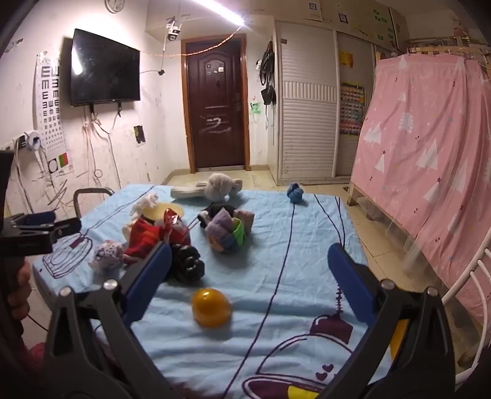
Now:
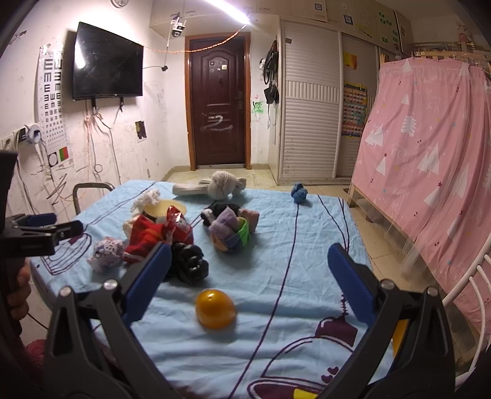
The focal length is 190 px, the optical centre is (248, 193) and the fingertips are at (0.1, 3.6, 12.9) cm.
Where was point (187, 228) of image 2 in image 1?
[184, 230]
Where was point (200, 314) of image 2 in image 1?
[196, 312]
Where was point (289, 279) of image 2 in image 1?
[284, 278]
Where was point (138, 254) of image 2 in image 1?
[137, 256]
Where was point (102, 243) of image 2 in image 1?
[103, 246]
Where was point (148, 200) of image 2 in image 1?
[146, 204]
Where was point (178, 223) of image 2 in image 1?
[175, 225]
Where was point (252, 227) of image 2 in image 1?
[248, 227]
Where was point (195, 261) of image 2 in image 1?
[191, 261]
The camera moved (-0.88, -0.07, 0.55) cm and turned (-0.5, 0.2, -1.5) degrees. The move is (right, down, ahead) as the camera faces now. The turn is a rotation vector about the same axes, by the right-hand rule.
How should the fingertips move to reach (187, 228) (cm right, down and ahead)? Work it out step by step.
In image 1: (184, 230)
Lens distortion: small
Without the rotation = (184, 230) rotated by (0.5, -0.2, 1.5) degrees = (182, 227)
Parallax in x = 182 - 187 = -5 px, too small to triangulate
Depth by eye ≈ 22.8 cm
Right of the camera ≈ -7.7 cm
Down from the camera ≈ 4.4 cm
From the fingertips = (right, down, depth) - fingertips = (-7.7, 4.4, 22.8) - (0.1, 3.6, 12.9) = (-7.8, 0.8, 9.9) cm
Between the fingers? no
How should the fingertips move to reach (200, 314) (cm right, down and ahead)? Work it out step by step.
In image 1: (196, 312)
Lens distortion: too large to triangulate
Depth by eye ≈ 14.7 cm
Right of the camera ≈ -4.5 cm
Down from the camera ≈ 11.3 cm
From the fingertips = (right, down, depth) - fingertips = (-4.5, 11.3, 14.7) - (0.1, 3.6, 12.9) = (-4.6, 7.7, 1.8) cm
Between the fingers? no
